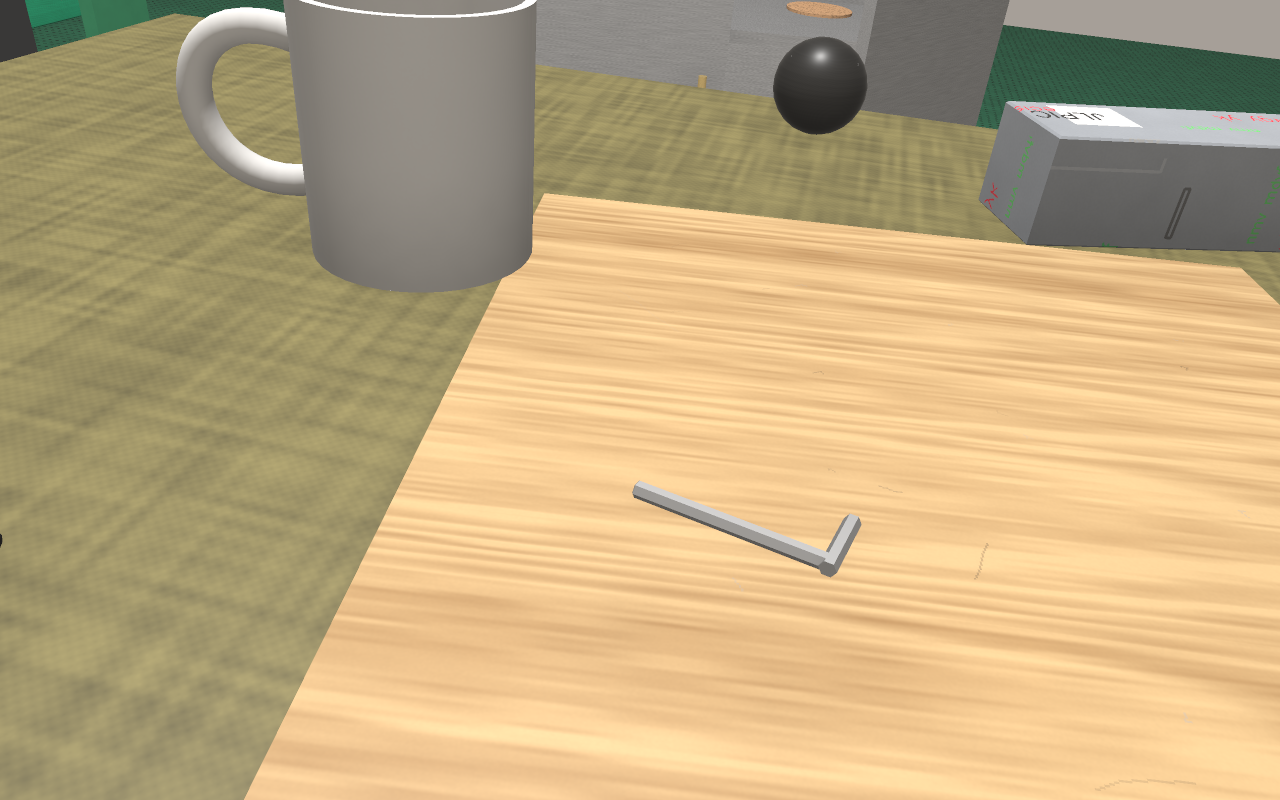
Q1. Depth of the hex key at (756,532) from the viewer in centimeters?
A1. about 19.8 centimeters

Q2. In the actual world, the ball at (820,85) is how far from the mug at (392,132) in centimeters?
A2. about 23.0 centimeters

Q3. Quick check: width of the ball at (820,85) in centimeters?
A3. about 4.1 centimeters

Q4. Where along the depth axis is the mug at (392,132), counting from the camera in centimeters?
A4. about 25.7 centimeters

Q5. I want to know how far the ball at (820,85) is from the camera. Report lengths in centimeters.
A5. about 42.1 centimeters

